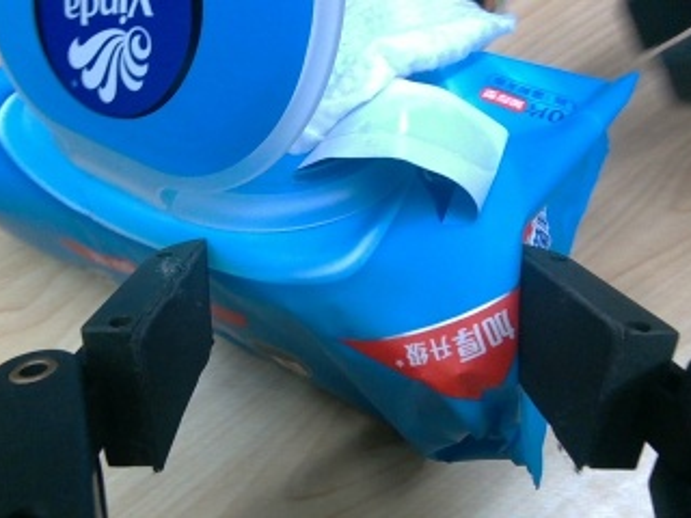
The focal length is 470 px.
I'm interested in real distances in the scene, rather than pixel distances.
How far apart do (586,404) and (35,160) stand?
0.504ft

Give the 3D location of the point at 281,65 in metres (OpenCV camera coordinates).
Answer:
(-0.014, -0.042, 0.100)

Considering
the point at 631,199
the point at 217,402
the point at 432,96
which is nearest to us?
the point at 432,96

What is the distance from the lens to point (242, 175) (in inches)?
4.52

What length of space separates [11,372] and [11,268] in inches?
6.23

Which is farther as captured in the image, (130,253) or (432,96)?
(130,253)

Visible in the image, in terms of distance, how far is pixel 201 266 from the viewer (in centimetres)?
9.2

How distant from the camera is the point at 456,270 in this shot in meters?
0.094

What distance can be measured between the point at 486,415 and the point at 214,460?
91 mm

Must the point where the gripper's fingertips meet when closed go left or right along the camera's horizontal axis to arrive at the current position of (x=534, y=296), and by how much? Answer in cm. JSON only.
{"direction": "right", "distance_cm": 3.3}

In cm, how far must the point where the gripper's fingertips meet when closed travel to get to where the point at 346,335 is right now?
1.2

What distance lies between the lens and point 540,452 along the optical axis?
0.111 m

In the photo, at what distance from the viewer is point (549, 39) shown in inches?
9.33

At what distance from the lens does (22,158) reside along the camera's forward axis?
0.136 meters

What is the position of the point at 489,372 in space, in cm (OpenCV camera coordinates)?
(2.9, 2.3, 9.7)

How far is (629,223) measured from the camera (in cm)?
18.6

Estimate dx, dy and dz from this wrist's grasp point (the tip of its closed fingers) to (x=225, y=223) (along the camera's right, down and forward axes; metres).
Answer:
(-0.032, -0.017, 0.004)

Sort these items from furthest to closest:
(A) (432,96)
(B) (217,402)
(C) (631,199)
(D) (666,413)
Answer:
(C) (631,199) → (B) (217,402) → (A) (432,96) → (D) (666,413)

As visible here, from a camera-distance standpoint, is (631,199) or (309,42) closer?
(309,42)

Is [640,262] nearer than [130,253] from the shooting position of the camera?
No

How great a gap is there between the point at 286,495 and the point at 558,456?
85mm

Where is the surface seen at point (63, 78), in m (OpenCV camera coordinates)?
(-0.072, -0.046, 0.114)

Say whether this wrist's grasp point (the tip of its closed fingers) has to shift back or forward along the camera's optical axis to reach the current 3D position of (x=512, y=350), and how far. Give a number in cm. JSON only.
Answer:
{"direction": "back", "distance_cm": 2.0}

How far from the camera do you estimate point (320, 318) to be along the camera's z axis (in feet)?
0.359

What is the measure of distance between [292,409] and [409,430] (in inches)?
1.95

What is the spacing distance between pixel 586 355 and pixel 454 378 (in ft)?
0.113

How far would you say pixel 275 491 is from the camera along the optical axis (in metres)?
0.145
